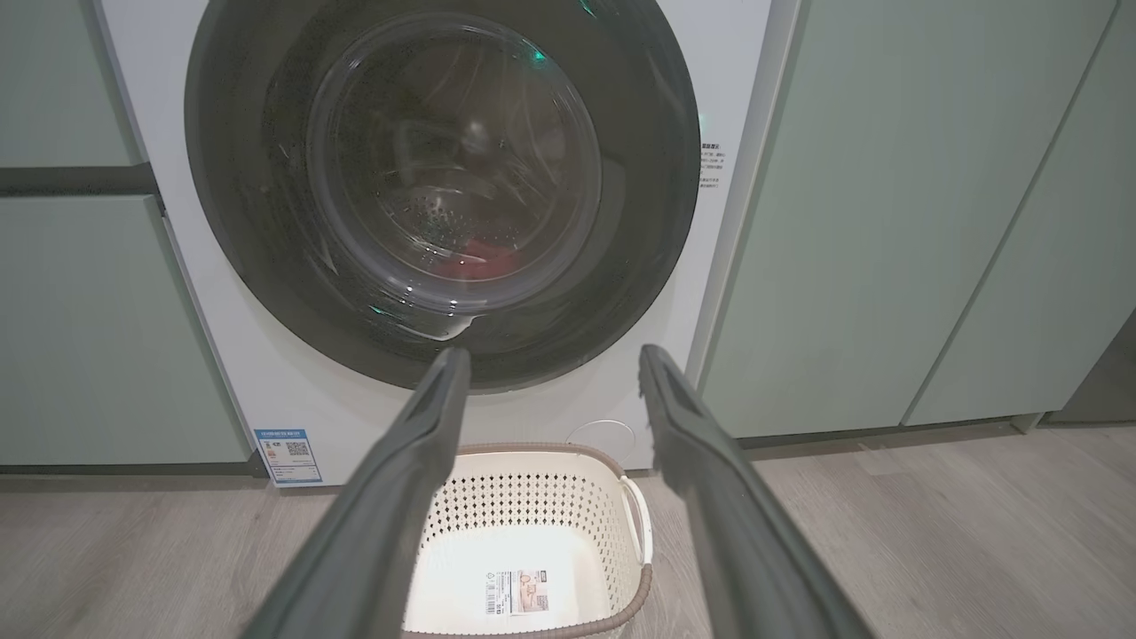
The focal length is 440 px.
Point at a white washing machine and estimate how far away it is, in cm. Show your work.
Pixel: (431, 158)
Edges: (176, 242), (714, 242)
Span in pixels = 714 - 176 = 538 px
Physical span ≈ 59.1 cm
Depth = focal length * physical span / span in pixels = 440 * 59.1 / 538 = 48.3 cm
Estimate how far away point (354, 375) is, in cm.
55.8
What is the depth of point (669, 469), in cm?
8.4
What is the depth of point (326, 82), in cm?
39.8
